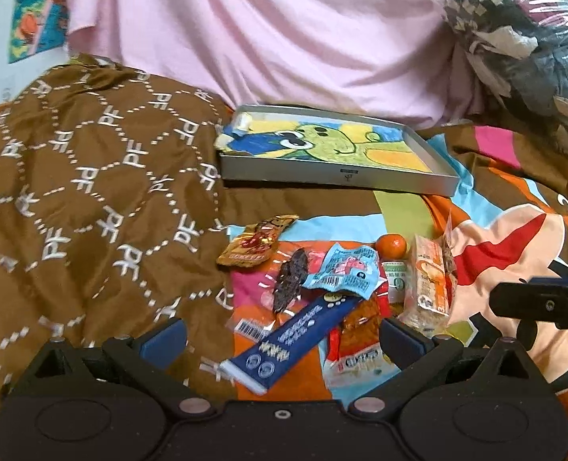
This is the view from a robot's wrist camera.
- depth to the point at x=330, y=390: 197 millimeters
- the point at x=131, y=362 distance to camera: 72 millimeters
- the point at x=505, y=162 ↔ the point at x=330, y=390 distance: 498 millimeters
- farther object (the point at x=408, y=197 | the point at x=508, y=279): the point at x=408, y=197
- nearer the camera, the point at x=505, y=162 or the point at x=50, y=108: the point at x=50, y=108
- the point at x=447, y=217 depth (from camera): 386 millimeters
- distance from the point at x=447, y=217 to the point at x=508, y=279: 135 millimeters
